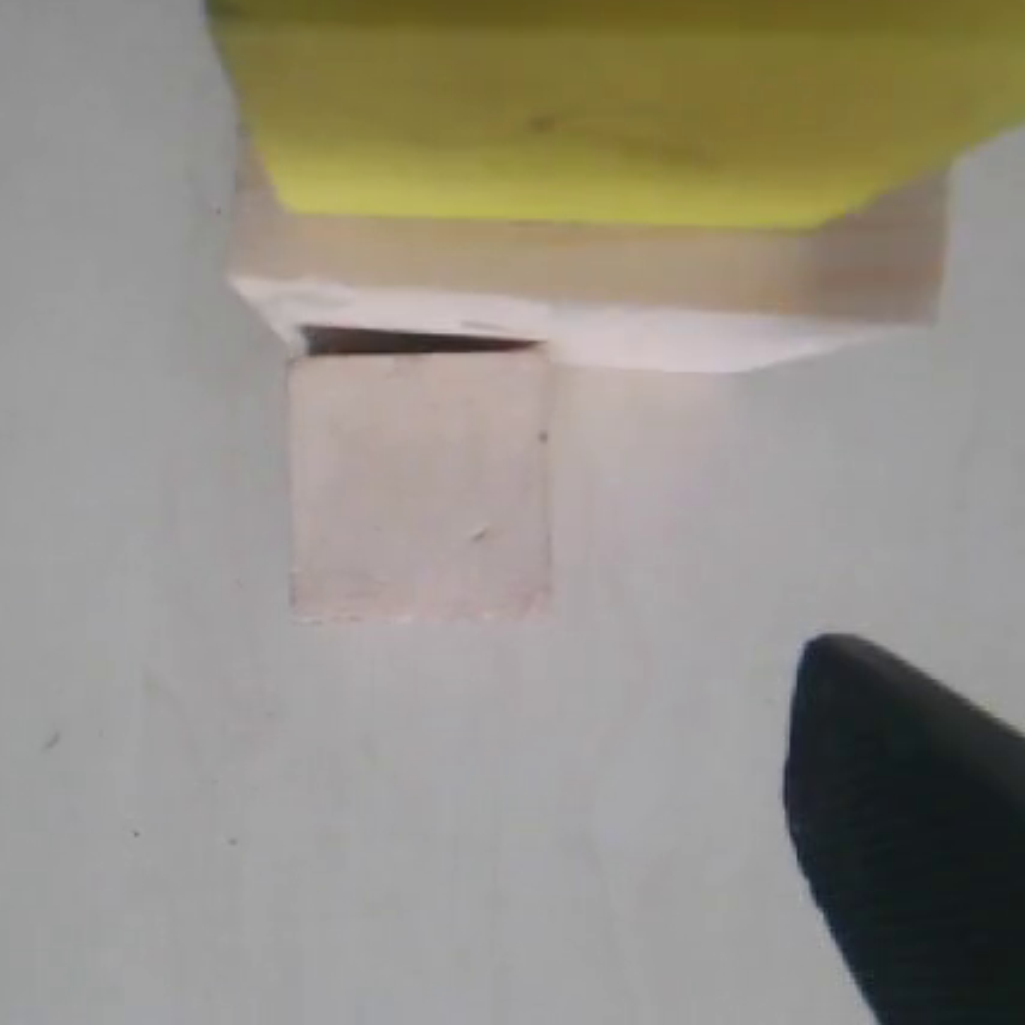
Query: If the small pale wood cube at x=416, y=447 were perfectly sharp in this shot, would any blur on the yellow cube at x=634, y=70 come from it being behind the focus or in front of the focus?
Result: in front of the focus
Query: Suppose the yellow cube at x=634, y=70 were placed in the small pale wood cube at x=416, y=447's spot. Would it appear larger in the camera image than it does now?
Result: no
